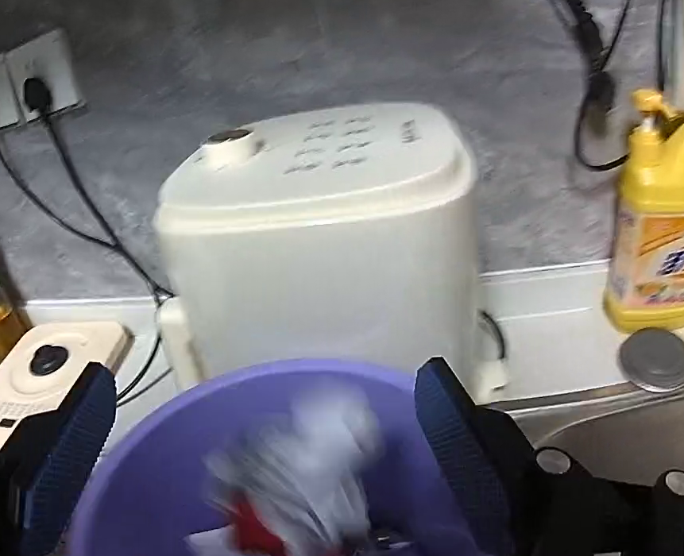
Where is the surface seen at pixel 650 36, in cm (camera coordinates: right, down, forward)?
(31.1, -21.7, 35.9)

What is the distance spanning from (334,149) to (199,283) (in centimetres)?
11.8

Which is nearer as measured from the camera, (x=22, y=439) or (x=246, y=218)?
(x=22, y=439)

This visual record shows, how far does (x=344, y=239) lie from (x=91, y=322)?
0.47m

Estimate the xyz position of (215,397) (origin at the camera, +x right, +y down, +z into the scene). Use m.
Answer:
(-0.069, 0.068, 0.260)

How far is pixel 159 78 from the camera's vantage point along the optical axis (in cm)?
42.4

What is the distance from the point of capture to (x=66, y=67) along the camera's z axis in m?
0.41

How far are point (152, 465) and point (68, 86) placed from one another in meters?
0.40

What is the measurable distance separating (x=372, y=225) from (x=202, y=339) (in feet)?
0.46

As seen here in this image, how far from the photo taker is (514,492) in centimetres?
7.5

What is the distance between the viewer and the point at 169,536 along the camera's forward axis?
0.802 feet

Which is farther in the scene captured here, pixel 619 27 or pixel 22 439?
pixel 619 27

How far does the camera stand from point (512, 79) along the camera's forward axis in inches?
15.91

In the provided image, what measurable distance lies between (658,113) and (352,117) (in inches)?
10.83

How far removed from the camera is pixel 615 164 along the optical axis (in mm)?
400

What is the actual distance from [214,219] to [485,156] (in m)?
0.30

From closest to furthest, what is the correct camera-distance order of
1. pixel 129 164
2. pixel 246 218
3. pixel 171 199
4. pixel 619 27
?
1. pixel 246 218
2. pixel 171 199
3. pixel 619 27
4. pixel 129 164

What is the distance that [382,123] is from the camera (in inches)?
13.06

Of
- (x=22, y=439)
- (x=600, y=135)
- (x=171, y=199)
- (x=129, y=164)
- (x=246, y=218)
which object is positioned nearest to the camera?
(x=22, y=439)

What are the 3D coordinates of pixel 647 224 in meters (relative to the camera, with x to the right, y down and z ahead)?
(0.286, -0.041, 0.384)

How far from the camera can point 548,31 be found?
1.229 feet

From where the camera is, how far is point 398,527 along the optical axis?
283 millimetres

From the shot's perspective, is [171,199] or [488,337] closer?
[171,199]
